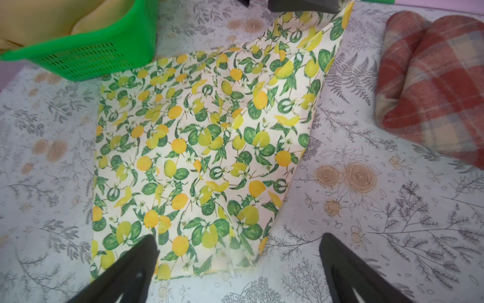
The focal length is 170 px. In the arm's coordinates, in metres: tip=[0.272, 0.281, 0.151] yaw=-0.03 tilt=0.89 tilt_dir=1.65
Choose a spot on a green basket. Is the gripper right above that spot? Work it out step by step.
Green basket: pixel (84, 56)
Going straight down, the gripper lands at: (250, 235)
Offset right in the image: about -0.275 m
Offset up in the image: about 0.262 m
Image right, in the arm's axes = (cos(yaw), sin(yaw)) = (cos(-0.03), sin(-0.03)) = (1.000, -0.030)
Image up, in the arm's axes = (-sin(yaw), cos(yaw)) = (0.030, 1.000)
Move = offset right * image right + offset up * image up = -0.275 * (1.000, -0.030) + 0.262 * (0.030, 1.000) = (-0.267, 0.270) m
New position = tip + move = (0.272, 0.281) + (-0.267, 0.270) = (0.005, 0.551) m
Length of the move = sqrt((-0.267)^2 + 0.270^2) = 0.380 m
Lined up (within 0.02 m)? 0.380 >= 0.02, so no
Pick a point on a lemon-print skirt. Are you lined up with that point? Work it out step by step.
Lemon-print skirt: pixel (205, 121)
Going straight down, the gripper lands at: (250, 235)
Offset right in the image: about -0.067 m
Offset up in the image: about 0.155 m
Image right, in the arm's axes = (cos(yaw), sin(yaw)) = (cos(-0.03), sin(-0.03)) = (1.000, -0.030)
Image up, in the arm's axes = (-sin(yaw), cos(yaw)) = (0.030, 1.000)
Move = offset right * image right + offset up * image up = -0.067 * (1.000, -0.030) + 0.155 * (0.030, 1.000) = (-0.062, 0.157) m
New position = tip + move = (0.272, 0.281) + (-0.062, 0.157) = (0.210, 0.438) m
Length of the move = sqrt((-0.062)^2 + 0.157^2) = 0.169 m
Lined up (within 0.02 m)? 0.169 >= 0.02, so no
